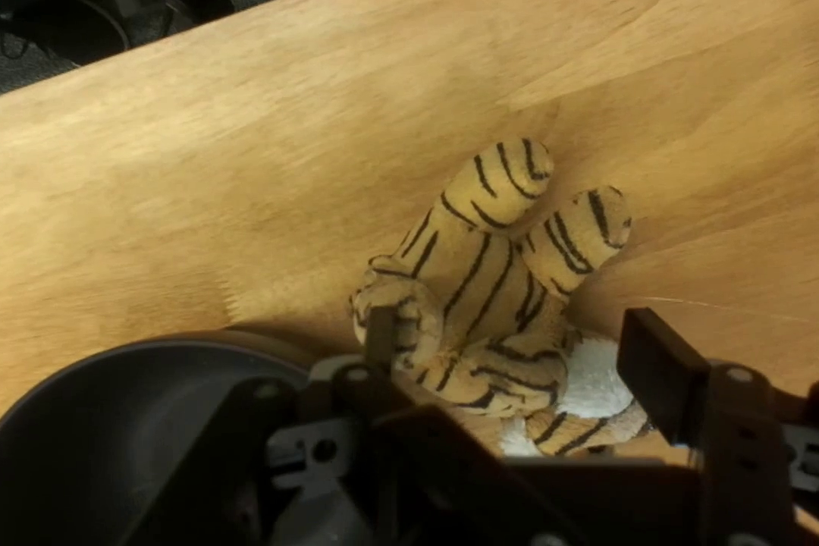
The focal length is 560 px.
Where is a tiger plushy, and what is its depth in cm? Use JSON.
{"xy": [475, 281], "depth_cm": 18.3}
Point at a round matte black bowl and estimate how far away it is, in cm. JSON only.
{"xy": [85, 446], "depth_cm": 23.8}
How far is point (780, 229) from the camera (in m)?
0.240
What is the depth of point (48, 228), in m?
0.245
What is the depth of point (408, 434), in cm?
9.3
